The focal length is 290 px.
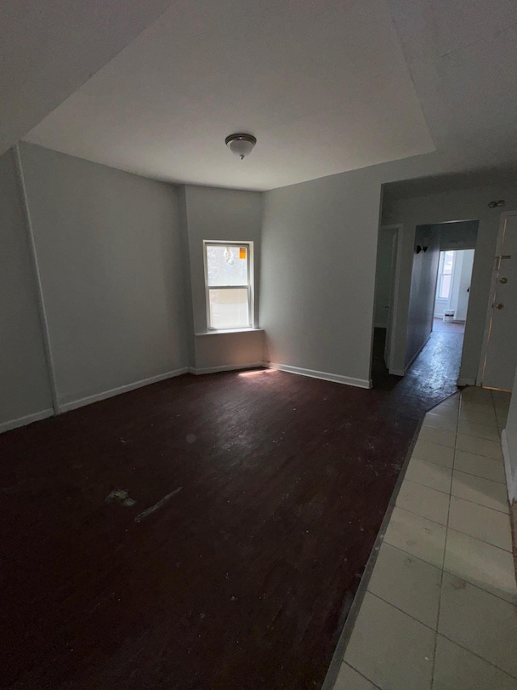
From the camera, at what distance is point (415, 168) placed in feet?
10.0

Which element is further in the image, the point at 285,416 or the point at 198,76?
the point at 285,416

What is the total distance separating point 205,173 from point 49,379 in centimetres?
290

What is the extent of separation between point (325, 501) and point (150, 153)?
3.43 meters

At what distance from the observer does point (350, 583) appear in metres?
1.39

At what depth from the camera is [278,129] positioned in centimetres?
238

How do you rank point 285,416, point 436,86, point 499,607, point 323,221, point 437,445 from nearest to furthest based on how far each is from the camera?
point 499,607, point 436,86, point 437,445, point 285,416, point 323,221

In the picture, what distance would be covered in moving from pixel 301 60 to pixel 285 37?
0.60ft

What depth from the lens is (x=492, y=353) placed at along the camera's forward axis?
3657 mm

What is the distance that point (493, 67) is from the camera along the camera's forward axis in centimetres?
145

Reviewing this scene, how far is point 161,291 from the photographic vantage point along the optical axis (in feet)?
13.2

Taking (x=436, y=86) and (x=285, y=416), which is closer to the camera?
(x=436, y=86)

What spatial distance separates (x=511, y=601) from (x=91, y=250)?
416cm

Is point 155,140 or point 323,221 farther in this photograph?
point 323,221

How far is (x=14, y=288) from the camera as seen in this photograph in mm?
2712

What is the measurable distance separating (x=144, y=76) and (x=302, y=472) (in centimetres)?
279

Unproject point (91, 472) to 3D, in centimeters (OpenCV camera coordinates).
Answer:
(-128, 97, 222)

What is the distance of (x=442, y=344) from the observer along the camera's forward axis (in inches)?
241

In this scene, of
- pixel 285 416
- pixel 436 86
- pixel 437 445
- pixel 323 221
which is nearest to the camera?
pixel 436 86

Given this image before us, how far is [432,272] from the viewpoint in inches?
232

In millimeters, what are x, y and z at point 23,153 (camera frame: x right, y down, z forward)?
(-2161, -1757, 2635)

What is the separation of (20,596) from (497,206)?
5232 mm

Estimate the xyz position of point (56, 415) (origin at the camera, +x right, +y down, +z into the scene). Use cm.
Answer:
(-216, 76, 310)
